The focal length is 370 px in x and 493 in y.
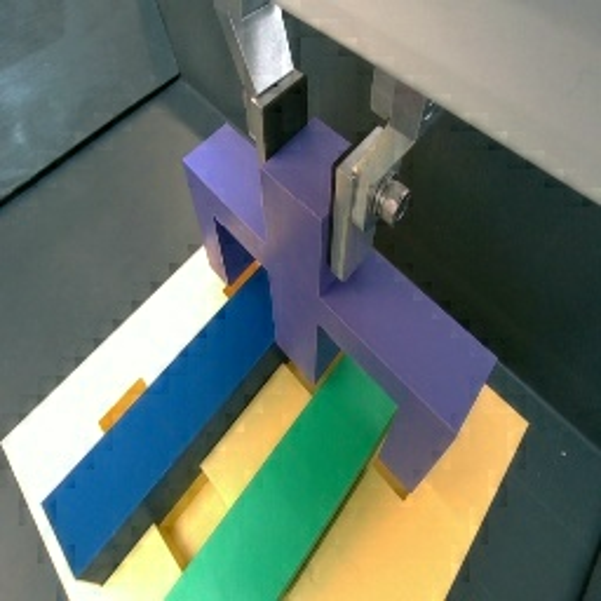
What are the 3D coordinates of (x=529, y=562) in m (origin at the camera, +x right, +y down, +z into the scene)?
(0.154, 0.128, 0.237)

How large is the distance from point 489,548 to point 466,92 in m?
0.251

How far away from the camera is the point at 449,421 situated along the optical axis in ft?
0.430

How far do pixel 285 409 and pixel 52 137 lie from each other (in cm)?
36.4

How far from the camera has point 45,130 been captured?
0.397m

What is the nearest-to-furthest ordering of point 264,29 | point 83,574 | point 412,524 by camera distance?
point 264,29 → point 83,574 → point 412,524

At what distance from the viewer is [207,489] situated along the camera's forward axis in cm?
23.3

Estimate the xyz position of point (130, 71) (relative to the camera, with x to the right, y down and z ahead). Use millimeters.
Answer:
(-196, -206, 435)

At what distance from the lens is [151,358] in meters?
0.245

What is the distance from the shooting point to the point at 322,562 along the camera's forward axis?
0.627 ft

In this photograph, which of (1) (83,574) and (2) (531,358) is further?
(2) (531,358)

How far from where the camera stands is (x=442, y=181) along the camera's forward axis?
0.900 ft

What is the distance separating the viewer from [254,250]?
0.178m

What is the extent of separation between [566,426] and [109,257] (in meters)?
0.403

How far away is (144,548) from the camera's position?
0.648 feet

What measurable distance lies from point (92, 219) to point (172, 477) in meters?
0.260

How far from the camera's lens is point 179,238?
1.173 ft

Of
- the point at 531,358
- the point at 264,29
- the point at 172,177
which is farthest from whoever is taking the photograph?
the point at 172,177

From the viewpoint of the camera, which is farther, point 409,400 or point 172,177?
point 172,177

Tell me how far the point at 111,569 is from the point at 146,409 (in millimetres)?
63

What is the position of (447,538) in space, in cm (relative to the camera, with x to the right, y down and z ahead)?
(8.2, 9.6, 19.5)

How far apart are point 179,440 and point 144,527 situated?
4.2 cm

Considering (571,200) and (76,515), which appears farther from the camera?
(571,200)
